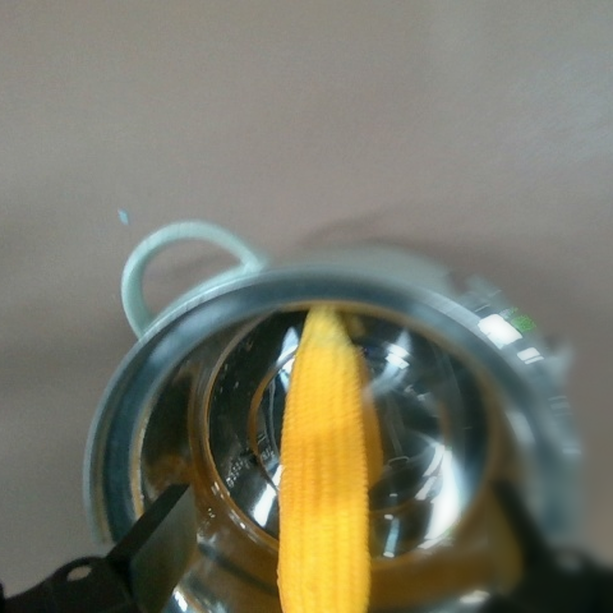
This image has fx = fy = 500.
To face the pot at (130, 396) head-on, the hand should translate 10.2 centimetres left and 1.1 centimetres up.
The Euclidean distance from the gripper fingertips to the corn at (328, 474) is 6.6 centimetres.
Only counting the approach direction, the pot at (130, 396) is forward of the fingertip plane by 6.7 centimetres.
